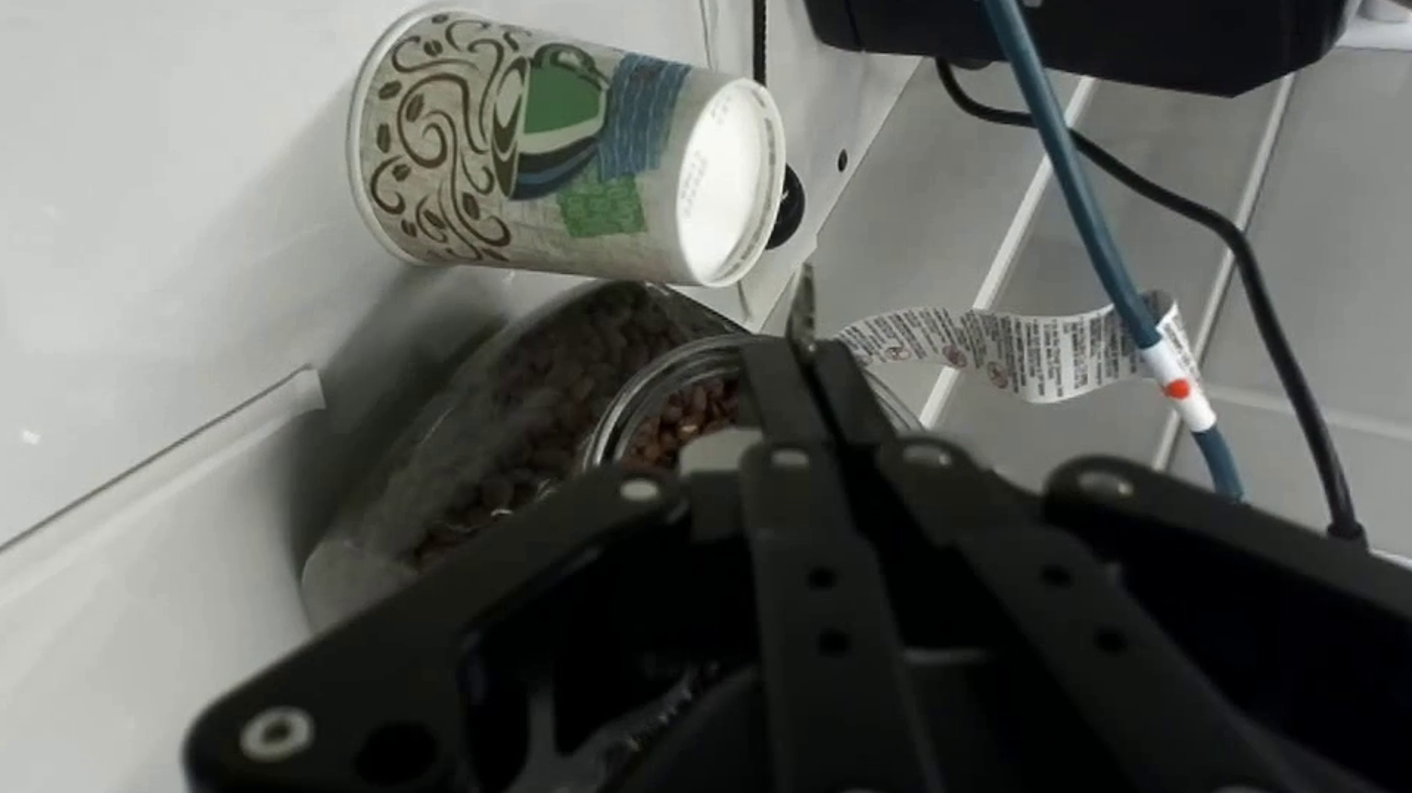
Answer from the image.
Q: The paper cup at pixel (x=554, y=152) less wide than 20 cm? Write 1 for yes and 0 for no.
A: 1
Q: Could you check which is nearer to the camera, the paper tag or the paper cup at pixel (x=554, y=152)?
A: paper cup
Q: Tell me the distance between the paper tag at pixel (x=1045, y=358) and the paper cup at pixel (x=554, y=152). (Unit: centimeters) Leave out the unit.
A: 22.0
Q: length the paper cup at pixel (x=554, y=152) please
(Unit: centimeters) Leave out the unit.
A: 13.6
